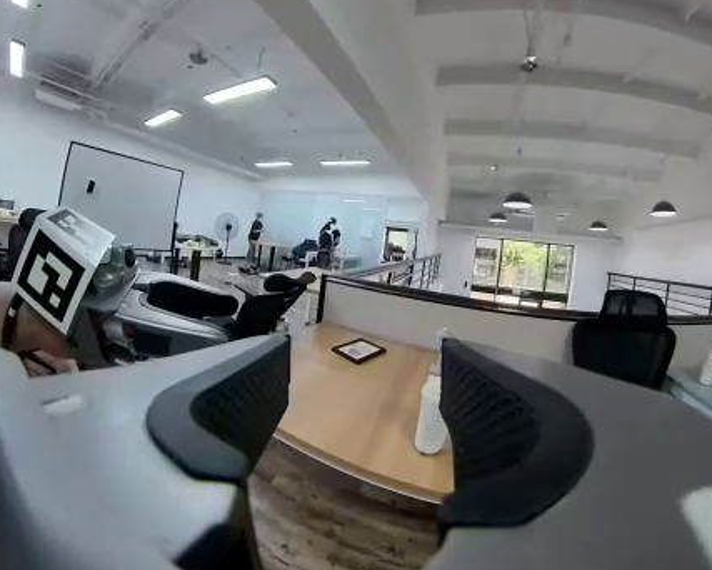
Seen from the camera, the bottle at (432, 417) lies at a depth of 56.1 cm.
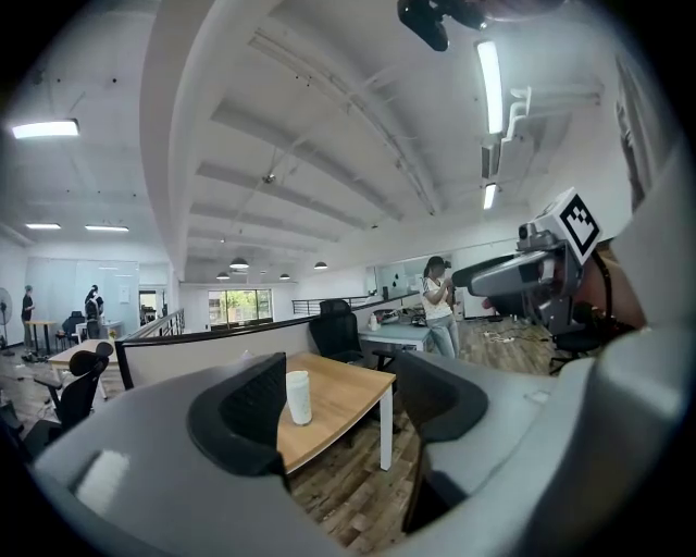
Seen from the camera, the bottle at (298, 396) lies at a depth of 45.4 cm.
